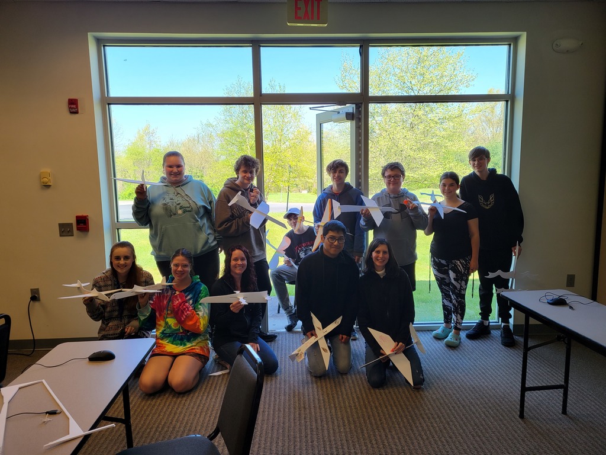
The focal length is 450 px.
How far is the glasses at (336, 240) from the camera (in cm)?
342.9
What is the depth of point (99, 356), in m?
1.990
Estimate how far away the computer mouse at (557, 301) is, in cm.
269.5
